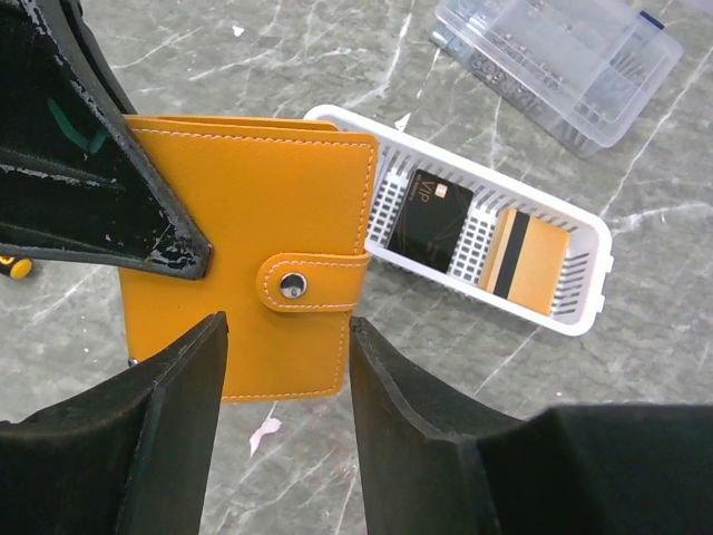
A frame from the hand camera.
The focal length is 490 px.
- sideways offset of the white basket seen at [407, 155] from fingertips: Right: 9.3 cm.
- fingertip plane to the white basket: 25.2 cm.
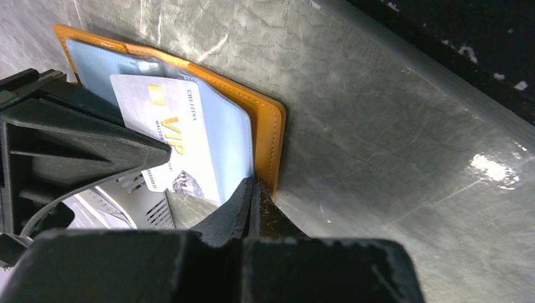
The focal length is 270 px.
- sideways offset of the orange leather-like folding card holder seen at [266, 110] from fingertips: Right: 0.6 cm.
- fingertip plane to the orange leather-like folding card holder: 0.7 cm.
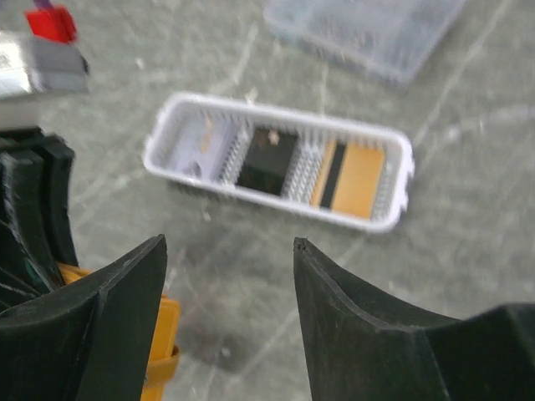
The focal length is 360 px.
- sideways offset of the white basket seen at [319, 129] from fingertips: Right: 8.9 cm.
- fingertip plane to the white basket: 22.7 cm.
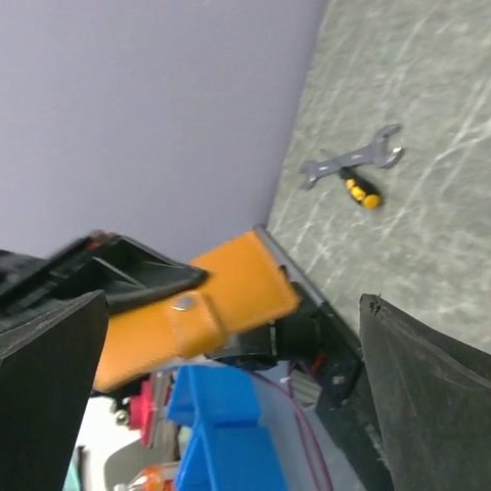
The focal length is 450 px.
- sideways offset of the wrench from fingertips: Right: 15.1 cm.
- fingertip plane to the wrench: 33.9 cm.
